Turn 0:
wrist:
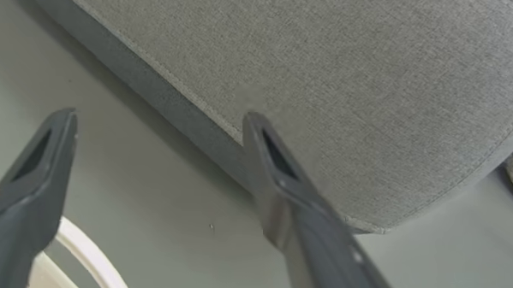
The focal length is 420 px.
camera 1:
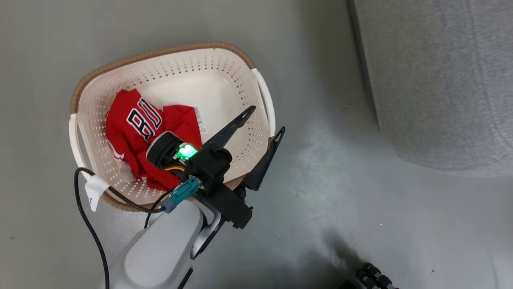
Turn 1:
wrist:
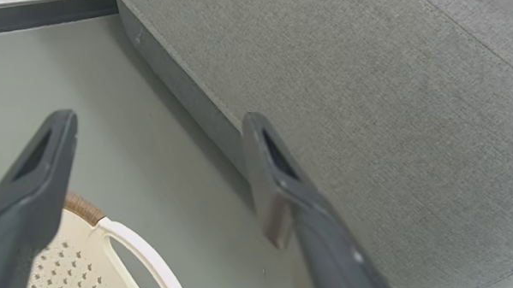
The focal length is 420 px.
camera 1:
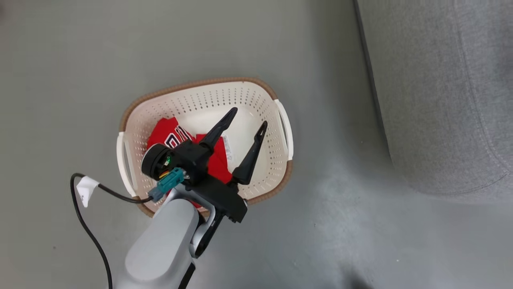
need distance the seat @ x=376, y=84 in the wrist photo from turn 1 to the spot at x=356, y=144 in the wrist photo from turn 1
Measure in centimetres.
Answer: approx. 5.5 centimeters
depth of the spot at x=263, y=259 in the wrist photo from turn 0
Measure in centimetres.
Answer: approx. 47.3 centimeters
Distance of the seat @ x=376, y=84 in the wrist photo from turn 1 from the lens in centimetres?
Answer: approx. 36.7 centimeters
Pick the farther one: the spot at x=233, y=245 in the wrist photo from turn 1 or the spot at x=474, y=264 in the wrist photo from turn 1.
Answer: the spot at x=233, y=245 in the wrist photo from turn 1
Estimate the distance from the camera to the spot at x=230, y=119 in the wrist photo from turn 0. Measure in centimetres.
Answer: approx. 37.9 centimeters
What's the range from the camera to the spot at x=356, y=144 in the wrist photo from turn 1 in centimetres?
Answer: approx. 38.9 centimeters
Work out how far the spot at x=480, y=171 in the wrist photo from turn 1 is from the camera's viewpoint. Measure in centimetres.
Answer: approx. 35.1 centimeters
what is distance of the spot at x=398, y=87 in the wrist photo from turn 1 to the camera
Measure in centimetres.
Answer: approx. 36.1 centimeters
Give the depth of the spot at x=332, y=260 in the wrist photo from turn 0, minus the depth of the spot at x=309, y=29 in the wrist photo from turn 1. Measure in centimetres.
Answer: -29.0 centimeters
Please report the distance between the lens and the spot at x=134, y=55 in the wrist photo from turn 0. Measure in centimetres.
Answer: approx. 39.1 centimeters
